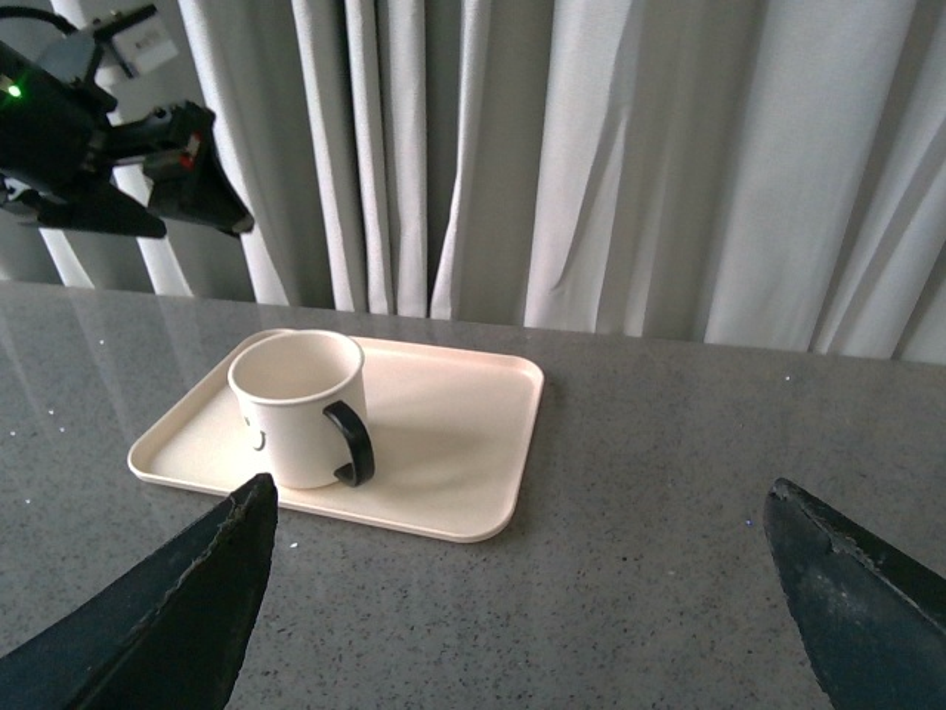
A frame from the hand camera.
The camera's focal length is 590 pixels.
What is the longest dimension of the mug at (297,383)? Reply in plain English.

Based on the photo, the length of the mug at (297,383) is estimated at 11.9 centimeters.

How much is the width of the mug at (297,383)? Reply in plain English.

In reality, the mug at (297,383) is 8.1 centimeters wide.

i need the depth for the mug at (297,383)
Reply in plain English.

The distance from the camera to the mug at (297,383) is 45.8 centimeters.

